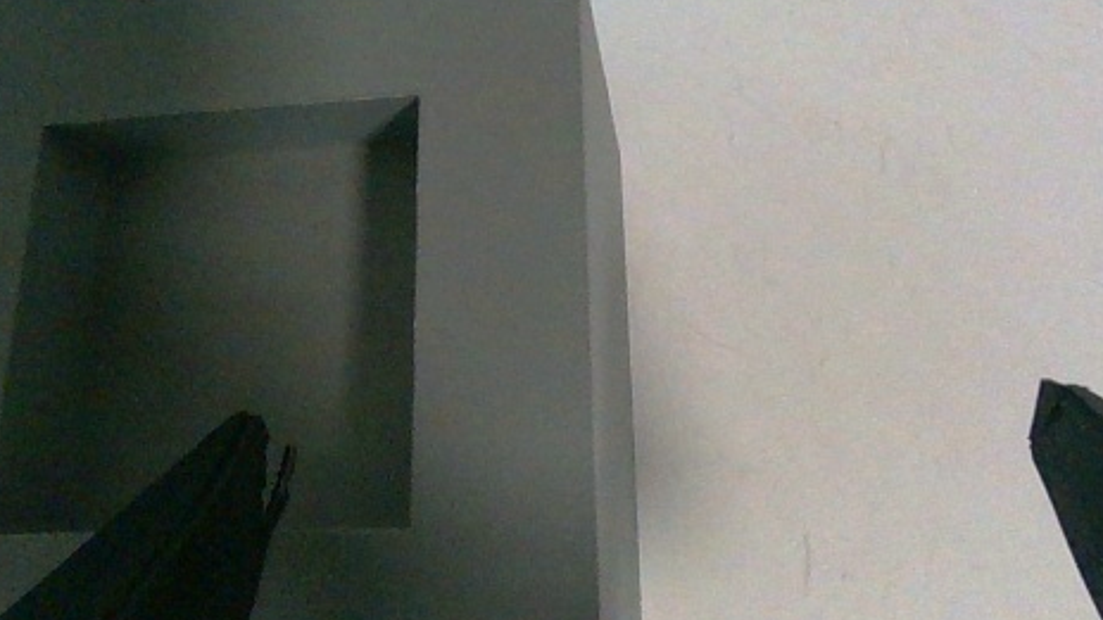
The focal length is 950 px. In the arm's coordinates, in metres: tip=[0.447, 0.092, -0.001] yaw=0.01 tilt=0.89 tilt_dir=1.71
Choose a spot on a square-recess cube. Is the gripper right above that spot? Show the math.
Square-recess cube: pixel (490, 224)
Where the gripper would land: (613, 424)
Offset right in the image ≈ -0.015 m
Offset up in the image ≈ 0.023 m
Image right, in the arm's axes = (cos(yaw), sin(yaw)) = (cos(0.01), sin(0.01)) = (1.000, 0.010)
Image up, in the arm's axes = (-sin(yaw), cos(yaw)) = (-0.010, 1.000)
Move = offset right · image right + offset up · image up = -0.015 · (1.000, 0.010) + 0.023 · (-0.010, 1.000) = (-0.015, 0.023) m
Target = tip + move = (0.447, 0.092) + (-0.015, 0.023) = (0.432, 0.115) m
Distance to move = √((-0.015)² + 0.023²) = 0.027 m
Lined up (within 0.02 m)? 0.027 ≥ 0.02, so no
